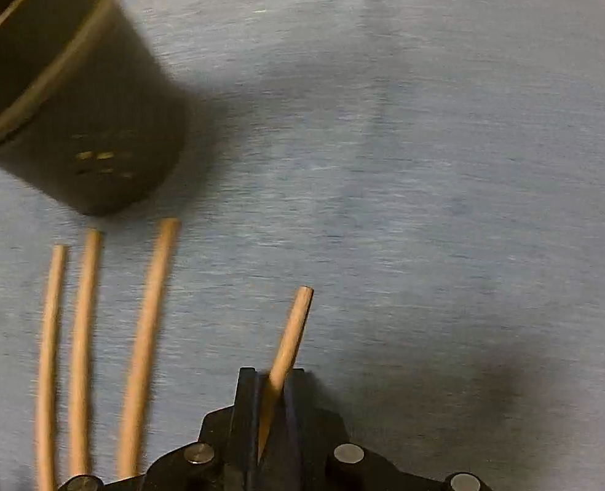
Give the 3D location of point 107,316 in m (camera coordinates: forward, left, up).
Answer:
(0.136, 0.078, -0.028)

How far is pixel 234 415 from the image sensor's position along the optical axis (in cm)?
9.1

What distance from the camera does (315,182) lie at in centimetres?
14.2

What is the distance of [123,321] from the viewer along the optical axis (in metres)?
0.135

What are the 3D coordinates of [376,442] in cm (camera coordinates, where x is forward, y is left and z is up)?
(11.5, -2.7, -6.7)

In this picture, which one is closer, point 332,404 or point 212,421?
point 212,421

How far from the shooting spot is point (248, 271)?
5.33 inches

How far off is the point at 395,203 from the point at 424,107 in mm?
48

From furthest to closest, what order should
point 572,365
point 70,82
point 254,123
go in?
1. point 254,123
2. point 572,365
3. point 70,82

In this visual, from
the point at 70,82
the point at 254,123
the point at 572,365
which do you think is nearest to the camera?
the point at 70,82

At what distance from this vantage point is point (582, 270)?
123 mm

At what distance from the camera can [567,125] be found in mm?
140

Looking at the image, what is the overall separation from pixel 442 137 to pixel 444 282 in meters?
0.060

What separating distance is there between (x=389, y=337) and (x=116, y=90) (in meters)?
0.123

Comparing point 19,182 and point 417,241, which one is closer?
point 417,241

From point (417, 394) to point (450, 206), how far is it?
2.73 inches

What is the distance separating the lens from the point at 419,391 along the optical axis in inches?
4.67

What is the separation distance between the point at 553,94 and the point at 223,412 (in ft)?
0.646

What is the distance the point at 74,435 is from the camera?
120 millimetres

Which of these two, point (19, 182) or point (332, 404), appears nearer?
point (332, 404)

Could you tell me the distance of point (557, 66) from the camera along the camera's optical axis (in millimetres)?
149

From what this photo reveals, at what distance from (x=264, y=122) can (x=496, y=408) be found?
14.3cm

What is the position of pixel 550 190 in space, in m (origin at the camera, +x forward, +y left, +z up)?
(0.133, -0.105, 0.025)
